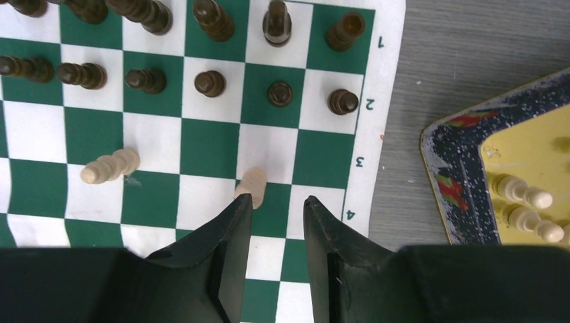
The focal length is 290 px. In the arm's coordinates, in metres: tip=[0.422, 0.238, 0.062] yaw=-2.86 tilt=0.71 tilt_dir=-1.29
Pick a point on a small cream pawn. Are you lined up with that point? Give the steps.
Small cream pawn: pixel (252, 185)
Where the gripper would land if lowered vertically: (276, 181)
Gap right in the picture ≈ -0.013 m
Gap up in the picture ≈ 0.004 m
Picture right, in the arm's axes = (cos(yaw), sin(yaw)) = (cos(-2.86), sin(-2.86)) = (-0.961, -0.278)
Picture up, in the arm's axes = (-sin(yaw), cos(yaw)) = (0.278, -0.961)
Move = gap right × picture right + gap up × picture up = -0.013 × (-0.961, -0.278) + 0.004 × (0.278, -0.961) = (0.014, 0.000) m
Goal = tip + move = (0.422, 0.238) + (0.014, 0.000) = (0.436, 0.238) m
Length of the move = √(0.014² + 0.000²) = 0.014 m
Lined up (within 0.02 m)? 0.014 < 0.02, so yes
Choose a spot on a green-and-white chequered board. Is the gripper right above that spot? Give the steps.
Green-and-white chequered board: pixel (200, 138)
Where the gripper would land if lowered vertically: (276, 181)
Gap right in the picture ≈ -0.048 m
Gap up in the picture ≈ 0.028 m
Picture right, in the arm's axes = (cos(yaw), sin(yaw)) = (cos(-2.86), sin(-2.86)) = (-0.961, -0.278)
Picture up, in the arm's axes = (-sin(yaw), cos(yaw)) = (0.278, -0.961)
Move = gap right × picture right + gap up × picture up = -0.048 × (-0.961, -0.278) + 0.028 × (0.278, -0.961) = (0.054, -0.014) m
Goal = tip + move = (0.422, 0.238) + (0.054, -0.014) = (0.476, 0.224) m
Length of the move = √(0.054² + (-0.014)²) = 0.056 m
Lined up (within 0.02 m)? 0.056 ≥ 0.02, so no
